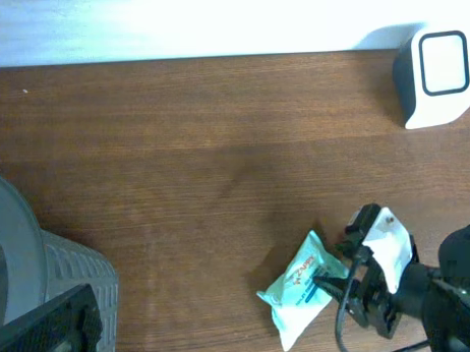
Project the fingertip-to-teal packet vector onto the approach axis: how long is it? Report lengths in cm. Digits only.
24.6
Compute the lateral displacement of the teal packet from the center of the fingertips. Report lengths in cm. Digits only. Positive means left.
-4.0
